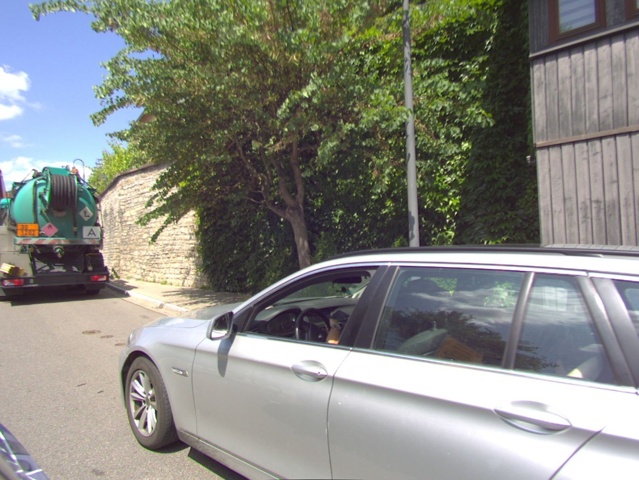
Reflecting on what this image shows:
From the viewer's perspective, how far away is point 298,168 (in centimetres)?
794

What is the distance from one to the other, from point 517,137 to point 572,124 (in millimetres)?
2099

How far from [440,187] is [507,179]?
1247 millimetres

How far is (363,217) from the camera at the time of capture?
8.56 metres

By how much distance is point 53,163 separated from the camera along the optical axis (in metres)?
9.72

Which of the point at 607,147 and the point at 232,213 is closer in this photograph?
the point at 607,147

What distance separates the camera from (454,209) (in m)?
7.56

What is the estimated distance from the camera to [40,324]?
7.49 meters

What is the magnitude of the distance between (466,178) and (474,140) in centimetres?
67

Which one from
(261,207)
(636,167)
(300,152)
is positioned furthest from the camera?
(261,207)

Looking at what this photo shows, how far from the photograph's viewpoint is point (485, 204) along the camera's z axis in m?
6.84

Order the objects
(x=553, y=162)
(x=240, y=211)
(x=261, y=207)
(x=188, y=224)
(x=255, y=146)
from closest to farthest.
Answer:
1. (x=553, y=162)
2. (x=255, y=146)
3. (x=261, y=207)
4. (x=240, y=211)
5. (x=188, y=224)

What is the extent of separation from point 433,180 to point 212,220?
6265 millimetres

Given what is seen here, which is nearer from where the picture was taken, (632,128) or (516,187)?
(632,128)

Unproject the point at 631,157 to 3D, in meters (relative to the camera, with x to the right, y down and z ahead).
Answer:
(3.19, -0.82, 4.09)

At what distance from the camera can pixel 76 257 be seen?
399 inches

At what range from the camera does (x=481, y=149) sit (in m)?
6.86

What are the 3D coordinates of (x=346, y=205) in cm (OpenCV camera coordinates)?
(60, -77, 900)

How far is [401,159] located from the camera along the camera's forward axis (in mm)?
6627

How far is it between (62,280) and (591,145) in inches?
423

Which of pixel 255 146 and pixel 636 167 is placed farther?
pixel 255 146

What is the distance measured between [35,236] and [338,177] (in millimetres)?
6939

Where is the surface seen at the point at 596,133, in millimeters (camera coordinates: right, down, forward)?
(2984, -1117, 4313)
